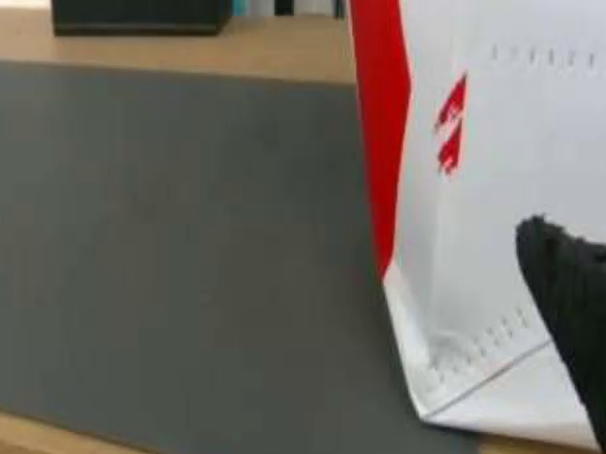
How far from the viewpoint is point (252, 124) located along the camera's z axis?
1.695ft

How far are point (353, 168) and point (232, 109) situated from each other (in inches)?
5.35

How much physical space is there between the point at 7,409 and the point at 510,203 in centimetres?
20.5

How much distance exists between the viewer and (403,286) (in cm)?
25.6

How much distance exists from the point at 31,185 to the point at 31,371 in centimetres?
17.2

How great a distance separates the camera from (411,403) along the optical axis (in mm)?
275

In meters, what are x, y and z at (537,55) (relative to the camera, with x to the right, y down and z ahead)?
(0.069, -0.038, 0.206)

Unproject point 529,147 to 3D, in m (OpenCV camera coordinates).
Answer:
(0.070, -0.018, 0.215)

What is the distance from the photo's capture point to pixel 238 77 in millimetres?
616

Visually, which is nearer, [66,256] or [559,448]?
[559,448]

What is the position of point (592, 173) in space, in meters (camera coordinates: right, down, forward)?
(0.087, -0.012, 0.212)

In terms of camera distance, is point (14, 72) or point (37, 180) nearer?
point (37, 180)

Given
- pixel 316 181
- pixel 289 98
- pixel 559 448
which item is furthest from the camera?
pixel 289 98

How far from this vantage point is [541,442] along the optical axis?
0.26 meters

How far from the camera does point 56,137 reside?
0.49 metres

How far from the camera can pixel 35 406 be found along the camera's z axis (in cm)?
25.9

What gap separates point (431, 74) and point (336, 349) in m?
0.12

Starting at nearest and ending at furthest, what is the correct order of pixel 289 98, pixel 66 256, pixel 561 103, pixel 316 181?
1. pixel 561 103
2. pixel 66 256
3. pixel 316 181
4. pixel 289 98

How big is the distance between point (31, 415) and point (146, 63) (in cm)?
43.9

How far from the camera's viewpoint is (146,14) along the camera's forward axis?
73.1 centimetres

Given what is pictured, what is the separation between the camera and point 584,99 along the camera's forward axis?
206 millimetres

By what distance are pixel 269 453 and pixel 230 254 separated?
127 mm

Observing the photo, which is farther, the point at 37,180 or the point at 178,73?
the point at 178,73
